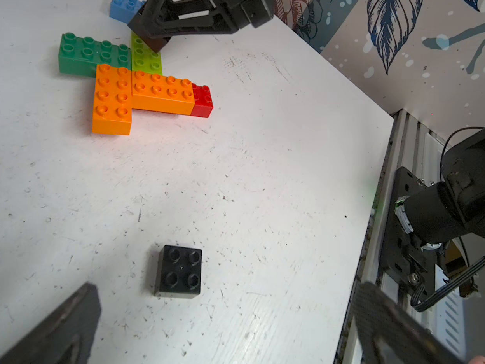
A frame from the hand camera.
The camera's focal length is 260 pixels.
[request] If a vertical line is drawn on the image halfway between the dark green brick at [84, 52] and the black square at [179, 261], is the dark green brick at [84, 52] to its right or left?
[reply] left
[request] If the wrist rolled 180 degrees so the camera is upside down, would the black square at [179, 261] show up to the right or left of the dark green brick at [84, 52]?
[reply] left
[request] Zoomed in at the top of this image and scrolling down, which of the black square at [179, 261] or the dark green brick at [84, 52] comes into view first?
[reply] the dark green brick
